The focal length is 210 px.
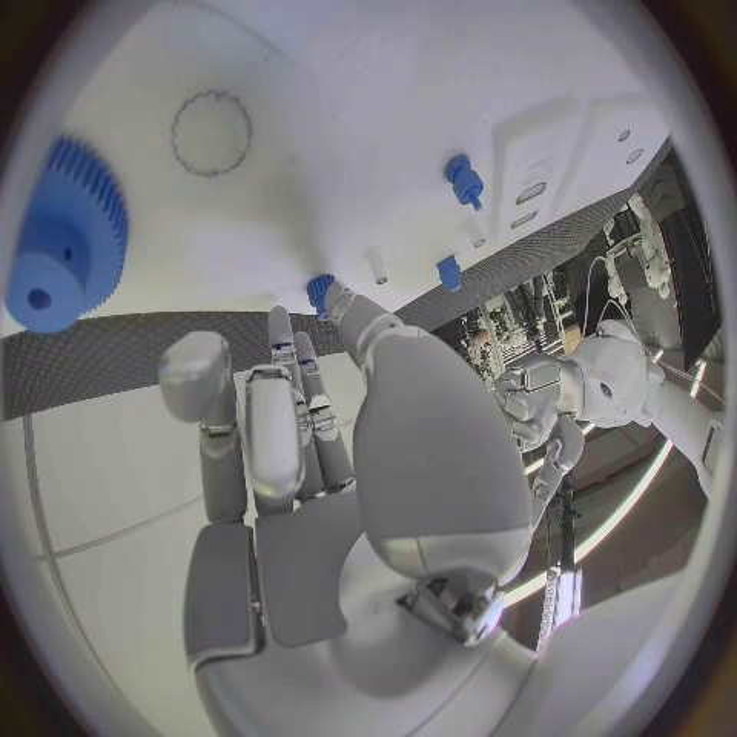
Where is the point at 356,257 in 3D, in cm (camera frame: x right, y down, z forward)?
(-0.3, -5.9, 12.9)

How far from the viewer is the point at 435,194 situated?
0.306 feet

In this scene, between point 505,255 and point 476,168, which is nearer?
point 476,168

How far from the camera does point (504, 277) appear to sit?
0.331 meters

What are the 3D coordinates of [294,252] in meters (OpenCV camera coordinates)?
(-0.035, -0.049, 0.101)

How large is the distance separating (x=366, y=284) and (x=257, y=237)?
107 mm

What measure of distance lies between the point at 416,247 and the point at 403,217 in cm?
4.2

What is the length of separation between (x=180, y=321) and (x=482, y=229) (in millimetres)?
235

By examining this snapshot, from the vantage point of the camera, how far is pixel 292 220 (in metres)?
0.080

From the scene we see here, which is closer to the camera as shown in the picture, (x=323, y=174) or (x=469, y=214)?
(x=323, y=174)

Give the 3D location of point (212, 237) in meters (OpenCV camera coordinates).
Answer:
(-0.061, -0.043, 0.066)

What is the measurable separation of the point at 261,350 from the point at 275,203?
0.186m

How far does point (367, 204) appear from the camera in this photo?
0.089 meters

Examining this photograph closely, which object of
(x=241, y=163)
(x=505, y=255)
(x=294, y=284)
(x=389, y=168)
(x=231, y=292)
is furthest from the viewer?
(x=505, y=255)

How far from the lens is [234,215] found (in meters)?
0.064

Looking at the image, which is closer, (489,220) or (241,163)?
(241,163)

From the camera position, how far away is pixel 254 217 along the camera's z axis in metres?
0.069

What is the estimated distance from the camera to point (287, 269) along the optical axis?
112 millimetres

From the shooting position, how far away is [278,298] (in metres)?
0.139

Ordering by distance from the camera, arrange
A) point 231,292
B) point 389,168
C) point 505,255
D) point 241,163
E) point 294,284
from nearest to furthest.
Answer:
1. point 241,163
2. point 389,168
3. point 231,292
4. point 294,284
5. point 505,255

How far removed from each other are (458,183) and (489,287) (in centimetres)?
38.0

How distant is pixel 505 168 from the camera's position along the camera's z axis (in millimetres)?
74

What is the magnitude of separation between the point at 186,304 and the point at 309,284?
80 millimetres
